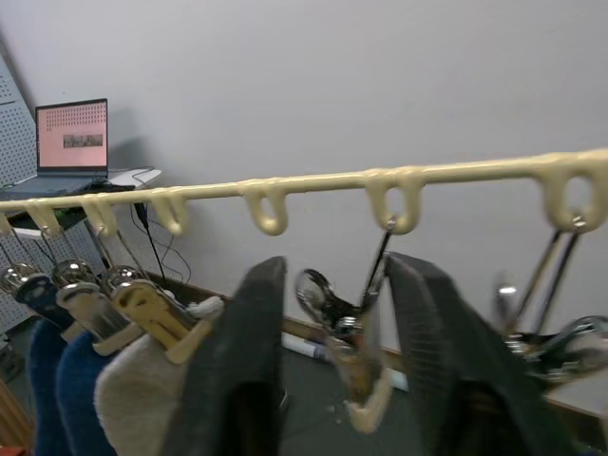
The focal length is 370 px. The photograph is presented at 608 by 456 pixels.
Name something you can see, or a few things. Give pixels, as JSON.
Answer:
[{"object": "empty clip", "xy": [351, 332]}]

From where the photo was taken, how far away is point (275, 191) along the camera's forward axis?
12.1 cm

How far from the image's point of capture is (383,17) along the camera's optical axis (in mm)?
694

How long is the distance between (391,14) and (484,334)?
0.75 meters

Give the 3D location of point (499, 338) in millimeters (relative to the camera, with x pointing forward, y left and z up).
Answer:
(69, -37, -21)

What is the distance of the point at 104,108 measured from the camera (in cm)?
104.9

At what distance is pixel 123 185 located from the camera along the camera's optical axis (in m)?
0.97

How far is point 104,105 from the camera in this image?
1.05 metres

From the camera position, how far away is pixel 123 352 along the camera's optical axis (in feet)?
0.52

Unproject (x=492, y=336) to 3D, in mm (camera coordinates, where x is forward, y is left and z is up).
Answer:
(69, -35, -21)

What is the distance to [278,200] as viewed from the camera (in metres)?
0.12

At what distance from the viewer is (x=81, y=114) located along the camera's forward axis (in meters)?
1.09
